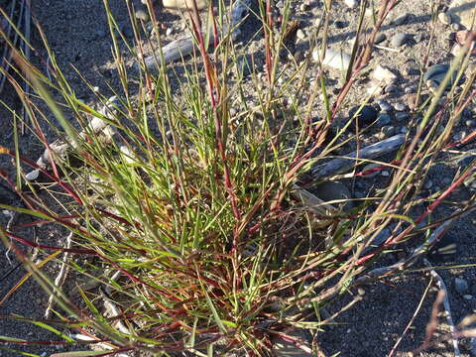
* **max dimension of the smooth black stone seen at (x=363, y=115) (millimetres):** 38
